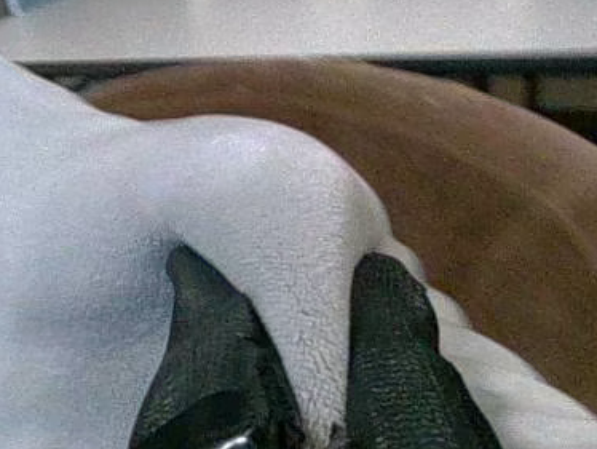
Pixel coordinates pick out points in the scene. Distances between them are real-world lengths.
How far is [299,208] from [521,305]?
35.7cm

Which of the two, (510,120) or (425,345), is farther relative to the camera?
(510,120)

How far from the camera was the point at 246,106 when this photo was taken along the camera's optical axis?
56.5cm

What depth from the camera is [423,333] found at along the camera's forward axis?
70 millimetres

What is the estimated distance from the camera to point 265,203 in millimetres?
78

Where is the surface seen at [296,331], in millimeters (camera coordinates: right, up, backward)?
(0, -11, -67)

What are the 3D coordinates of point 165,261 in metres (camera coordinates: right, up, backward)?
(-0.019, -0.005, -0.093)

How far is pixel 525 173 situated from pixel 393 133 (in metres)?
0.104

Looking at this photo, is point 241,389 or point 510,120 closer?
point 241,389

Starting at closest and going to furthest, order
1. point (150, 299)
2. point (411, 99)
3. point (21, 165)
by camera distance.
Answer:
point (150, 299) < point (21, 165) < point (411, 99)

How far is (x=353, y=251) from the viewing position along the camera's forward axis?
0.076 metres

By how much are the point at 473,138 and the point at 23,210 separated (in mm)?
393

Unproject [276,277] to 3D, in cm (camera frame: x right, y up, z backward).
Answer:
(-0.2, -0.6, -7.2)

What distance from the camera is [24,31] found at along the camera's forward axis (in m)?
0.934

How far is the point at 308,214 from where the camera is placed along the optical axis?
7.6cm

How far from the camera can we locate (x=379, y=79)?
538 mm

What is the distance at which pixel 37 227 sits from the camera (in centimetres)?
11.4

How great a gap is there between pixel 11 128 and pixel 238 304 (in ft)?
0.291

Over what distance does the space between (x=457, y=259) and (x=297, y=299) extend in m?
0.389

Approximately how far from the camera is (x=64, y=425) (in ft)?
0.346

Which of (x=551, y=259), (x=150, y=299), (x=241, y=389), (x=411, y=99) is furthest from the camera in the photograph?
(x=411, y=99)

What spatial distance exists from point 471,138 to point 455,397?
0.423m

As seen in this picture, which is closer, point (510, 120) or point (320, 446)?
point (320, 446)
